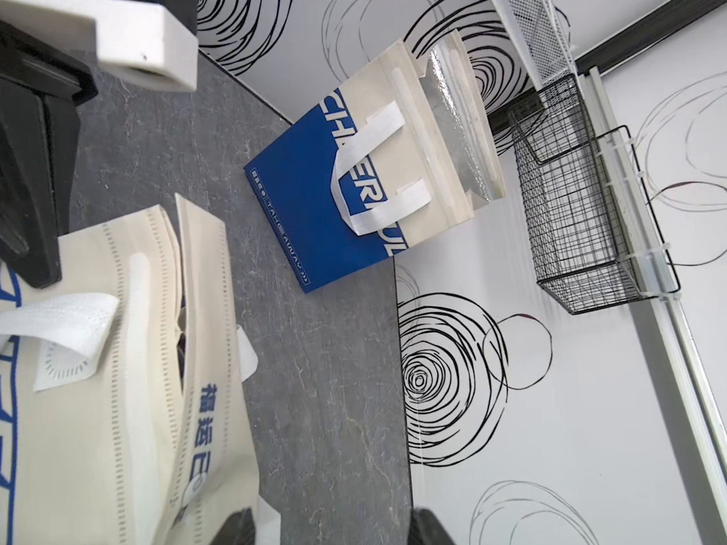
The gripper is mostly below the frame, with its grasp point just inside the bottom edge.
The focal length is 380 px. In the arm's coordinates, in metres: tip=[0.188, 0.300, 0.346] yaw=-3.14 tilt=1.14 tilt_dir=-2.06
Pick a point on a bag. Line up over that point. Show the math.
Bag: at (127, 385)
Going straight down, the gripper lands at: (177, 522)
Error right in the picture ~ -0.028 m
Error up in the picture ~ 0.046 m
Picture right, in the arm's axes = (cos(yaw), sin(yaw)) = (cos(-3.14), sin(-3.14)) = (-1.000, -0.002)
Picture up, in the arm's axes = (-sin(yaw), cos(yaw)) = (0.002, -1.000)
Move = error right * picture right + error up * picture up = -0.028 * (-1.000, -0.002) + 0.046 * (0.002, -1.000) = (0.028, -0.046) m
Target = tip + move = (0.188, 0.300) + (0.028, -0.046) = (0.216, 0.254) m
Distance to move = sqrt(0.028**2 + (-0.046)**2) = 0.054 m
Lined up before moving (within 0.02 m)? 0.054 >= 0.02, so no
